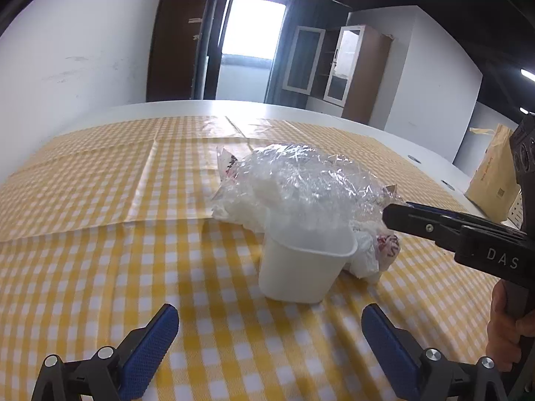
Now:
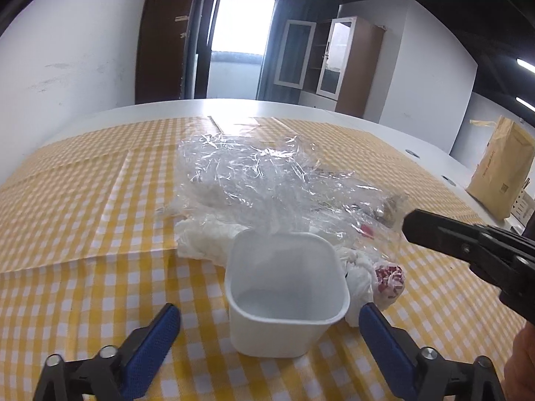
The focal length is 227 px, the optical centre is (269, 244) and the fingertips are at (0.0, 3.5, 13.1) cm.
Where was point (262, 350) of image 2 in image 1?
[285, 295]
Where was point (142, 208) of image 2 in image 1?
[174, 187]
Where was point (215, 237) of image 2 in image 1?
[248, 206]
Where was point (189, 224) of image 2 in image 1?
[224, 196]
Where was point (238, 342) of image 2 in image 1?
[265, 288]
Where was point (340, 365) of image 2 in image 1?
[350, 314]
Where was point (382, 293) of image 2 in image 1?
[382, 252]
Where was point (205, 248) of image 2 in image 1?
[238, 214]
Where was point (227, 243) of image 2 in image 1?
[258, 211]
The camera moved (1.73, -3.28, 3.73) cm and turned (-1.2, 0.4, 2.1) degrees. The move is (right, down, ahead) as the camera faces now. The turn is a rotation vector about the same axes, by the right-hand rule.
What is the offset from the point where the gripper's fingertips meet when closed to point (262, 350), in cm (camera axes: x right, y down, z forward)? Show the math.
In image 1: (285, 295)
Lens distortion: too large to triangulate
Depth by eye: about 12.4 cm
Right of the camera: about -0.4 cm
Down from the camera: about 6.2 cm
Offset = (right, down, depth) - fingertips = (-0.4, 6.2, 12.4) - (0.0, 3.5, 13.1) = (-0.4, 2.7, -0.7) cm
Between the fingers? no
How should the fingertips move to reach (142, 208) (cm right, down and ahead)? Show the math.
In image 1: (174, 187)
Lens distortion: too large to triangulate
Depth by eye: about 22.4 cm
Right of the camera: about -14.2 cm
Down from the camera: about -4.1 cm
Offset = (right, down, depth) - fingertips = (-14.2, -4.1, 22.4) - (0.0, 3.5, 13.1) = (-14.2, -7.6, 9.3) cm
Between the fingers? no
